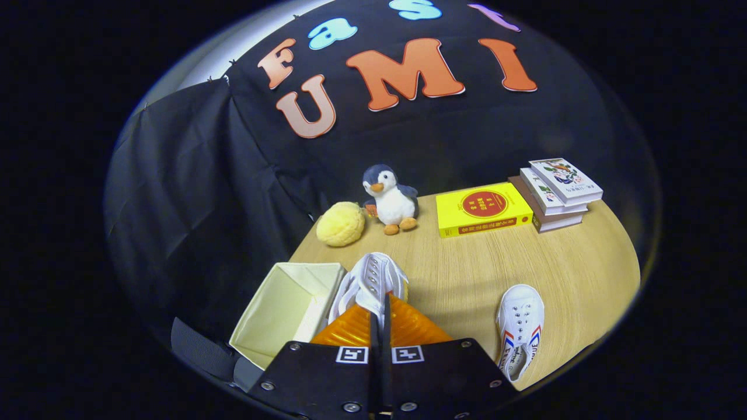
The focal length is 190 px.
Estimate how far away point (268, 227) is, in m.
0.957
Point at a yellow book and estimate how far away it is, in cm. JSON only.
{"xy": [483, 213], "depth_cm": 45.6}
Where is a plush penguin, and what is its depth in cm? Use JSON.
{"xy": [390, 199], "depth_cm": 54.9}
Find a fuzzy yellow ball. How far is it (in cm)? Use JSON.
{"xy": [341, 224], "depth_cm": 56.1}
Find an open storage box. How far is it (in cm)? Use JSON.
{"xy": [286, 309], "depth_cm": 35.1}
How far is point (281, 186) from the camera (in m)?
0.975
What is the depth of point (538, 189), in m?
0.393
